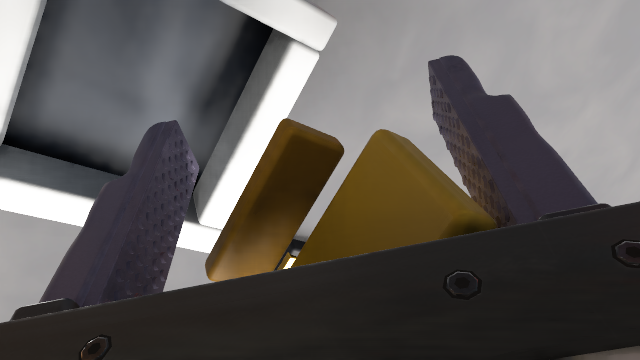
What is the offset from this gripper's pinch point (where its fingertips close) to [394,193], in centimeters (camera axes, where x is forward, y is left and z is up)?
(-5.5, -2.0, -2.3)

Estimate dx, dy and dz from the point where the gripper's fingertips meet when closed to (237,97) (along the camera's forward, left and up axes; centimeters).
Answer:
(2.9, 2.7, 1.1)

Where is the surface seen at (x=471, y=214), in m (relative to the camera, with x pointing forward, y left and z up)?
(0.082, -0.027, -0.006)

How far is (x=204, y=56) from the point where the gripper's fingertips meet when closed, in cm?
4.7

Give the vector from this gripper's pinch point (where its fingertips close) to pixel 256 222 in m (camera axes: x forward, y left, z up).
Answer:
(-0.029, 0.012, -0.031)

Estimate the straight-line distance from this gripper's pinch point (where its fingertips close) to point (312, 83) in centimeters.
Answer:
6.5

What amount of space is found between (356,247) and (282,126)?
3.5 cm

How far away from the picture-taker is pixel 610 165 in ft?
1.04

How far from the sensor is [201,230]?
0.17m

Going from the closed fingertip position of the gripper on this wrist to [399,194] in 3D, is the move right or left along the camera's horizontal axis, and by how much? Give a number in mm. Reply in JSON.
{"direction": "right", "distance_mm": 21}

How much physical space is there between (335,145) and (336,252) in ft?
0.09

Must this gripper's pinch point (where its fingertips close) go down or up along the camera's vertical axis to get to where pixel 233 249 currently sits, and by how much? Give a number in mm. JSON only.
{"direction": "down", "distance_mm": 39}

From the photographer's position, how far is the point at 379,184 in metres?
0.10

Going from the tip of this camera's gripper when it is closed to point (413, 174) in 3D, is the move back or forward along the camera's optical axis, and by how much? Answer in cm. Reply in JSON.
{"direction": "back", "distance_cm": 5.8}

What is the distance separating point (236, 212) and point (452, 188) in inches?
2.29

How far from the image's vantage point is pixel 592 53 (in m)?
0.26

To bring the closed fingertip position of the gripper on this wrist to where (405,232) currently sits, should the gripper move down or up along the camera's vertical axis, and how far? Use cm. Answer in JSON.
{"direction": "down", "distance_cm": 3.0}

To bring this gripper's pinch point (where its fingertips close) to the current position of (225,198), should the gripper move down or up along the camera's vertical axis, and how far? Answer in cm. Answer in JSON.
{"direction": "down", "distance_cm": 2.7}

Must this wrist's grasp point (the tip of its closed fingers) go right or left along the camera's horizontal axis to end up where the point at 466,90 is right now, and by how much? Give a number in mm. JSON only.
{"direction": "right", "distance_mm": 42}

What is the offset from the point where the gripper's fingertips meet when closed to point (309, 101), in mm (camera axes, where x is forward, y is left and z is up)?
(65, 0, 16)
